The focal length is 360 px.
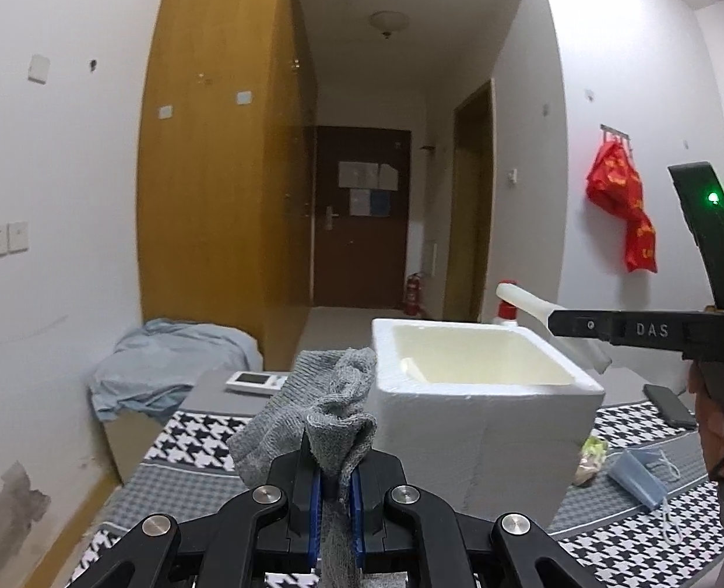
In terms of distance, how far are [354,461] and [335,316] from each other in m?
3.696

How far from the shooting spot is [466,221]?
285.3 cm

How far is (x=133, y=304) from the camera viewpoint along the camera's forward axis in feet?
4.421

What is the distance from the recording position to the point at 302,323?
303.8 centimetres

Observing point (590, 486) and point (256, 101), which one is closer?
point (590, 486)

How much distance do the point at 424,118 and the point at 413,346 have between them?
399.3 centimetres

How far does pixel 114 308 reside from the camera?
3.916ft

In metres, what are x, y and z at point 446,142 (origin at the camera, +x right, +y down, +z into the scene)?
(0.788, -1.398, 3.034)

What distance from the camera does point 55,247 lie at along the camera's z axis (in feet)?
2.705

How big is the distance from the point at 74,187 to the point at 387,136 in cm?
342.6

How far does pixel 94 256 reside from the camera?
104.9 centimetres

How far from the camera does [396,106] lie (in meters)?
3.687

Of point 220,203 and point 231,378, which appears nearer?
point 231,378

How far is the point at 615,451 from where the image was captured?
0.381m

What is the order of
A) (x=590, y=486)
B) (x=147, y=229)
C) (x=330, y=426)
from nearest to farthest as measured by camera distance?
(x=330, y=426), (x=590, y=486), (x=147, y=229)

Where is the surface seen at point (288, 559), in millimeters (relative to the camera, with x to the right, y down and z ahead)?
(-14, 54, 58)

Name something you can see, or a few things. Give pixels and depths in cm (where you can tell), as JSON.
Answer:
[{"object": "wooden wardrobe", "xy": [215, 159], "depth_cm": 132.7}, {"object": "grey sock", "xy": [332, 422], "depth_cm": 8.8}, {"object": "blue face mask", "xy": [638, 480]}, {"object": "white foam box", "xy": [478, 416], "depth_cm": 21.8}, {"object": "dark phone", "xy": [670, 404]}]

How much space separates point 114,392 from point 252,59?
1.416 m
